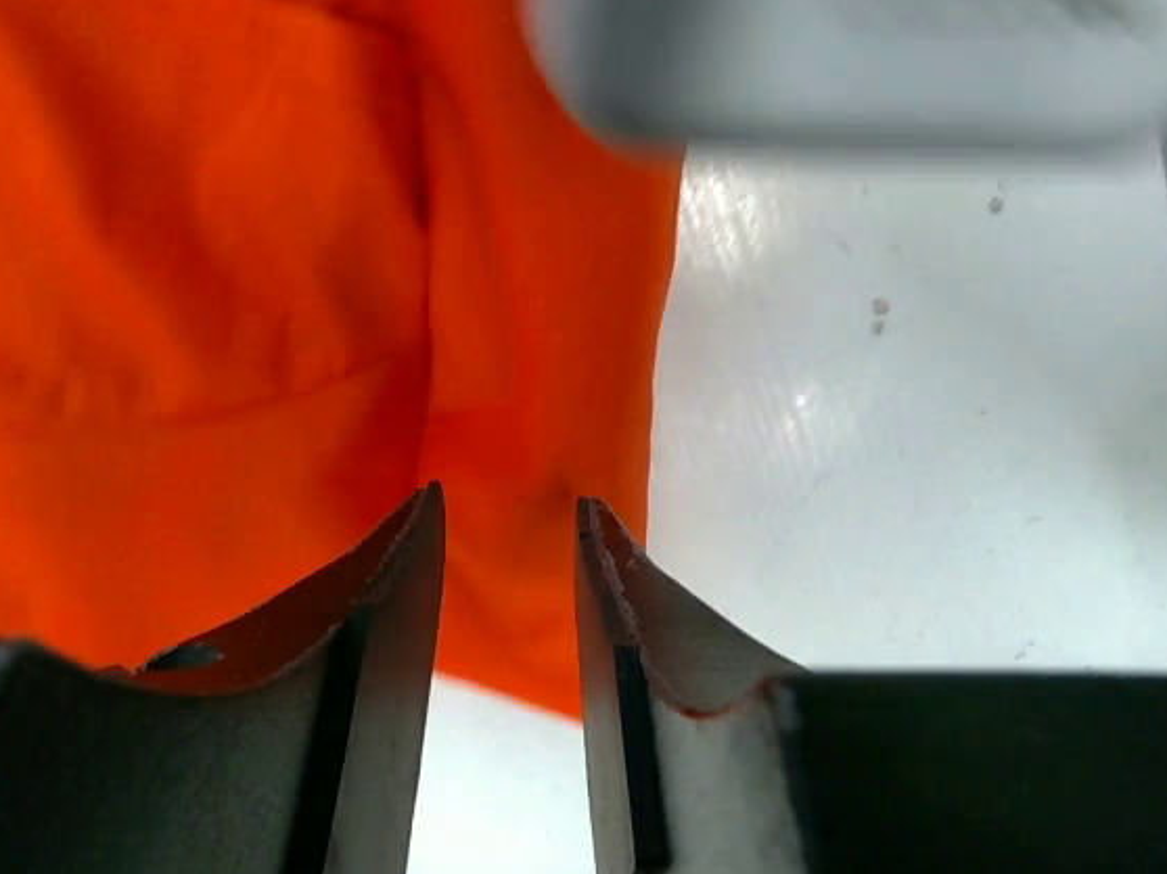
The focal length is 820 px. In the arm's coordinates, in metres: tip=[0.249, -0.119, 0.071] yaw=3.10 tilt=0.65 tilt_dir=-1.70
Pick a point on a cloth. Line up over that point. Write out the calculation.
Cloth: at (256, 249)
Where the gripper would land: (505, 448)
Error right in the picture ≈ -0.060 m
Error up in the picture ≈ 0.045 m
Picture right, in the arm's axes = (cos(yaw), sin(yaw)) = (cos(3.10), sin(3.10)) = (-0.999, 0.042)
Picture up, in the arm's axes = (-sin(yaw), cos(yaw)) = (-0.042, -0.999)
Move = error right × picture right + error up × picture up = -0.060 × (-0.999, 0.042) + 0.045 × (-0.042, -0.999) = (0.058, -0.047) m
New position = tip + move = (0.249, -0.119) + (0.058, -0.047) = (0.307, -0.166) m
Distance to move = √(0.058² + (-0.047)²) = 0.075 m
Lined up before the move (within 0.02 m)? 0.075 ≥ 0.02, so no
